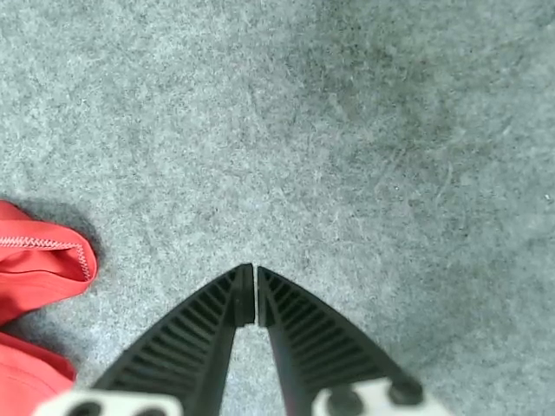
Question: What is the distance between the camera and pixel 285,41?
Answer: 8.4 in.

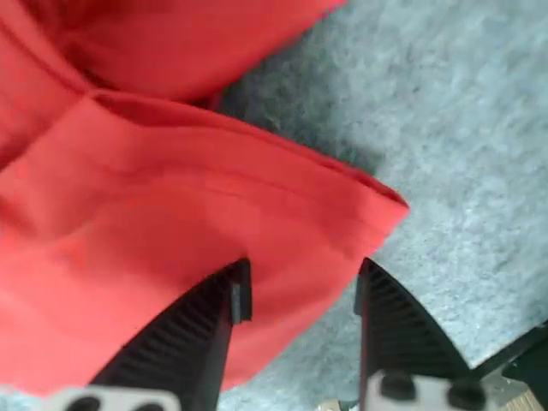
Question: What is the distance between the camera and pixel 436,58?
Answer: 4.6 in.

